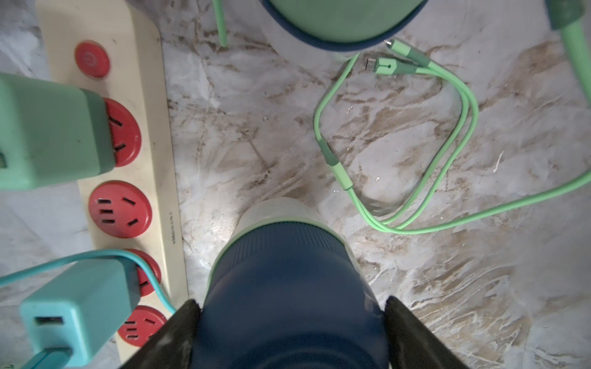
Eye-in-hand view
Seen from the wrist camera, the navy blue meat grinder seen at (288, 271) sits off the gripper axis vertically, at 29 millimeters up.
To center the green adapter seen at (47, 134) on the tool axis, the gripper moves 101 millimeters left and 69 millimeters up.
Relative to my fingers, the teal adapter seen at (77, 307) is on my left.
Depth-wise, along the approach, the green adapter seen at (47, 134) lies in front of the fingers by 24 millimeters.
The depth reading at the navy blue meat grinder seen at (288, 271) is 76 millimeters.
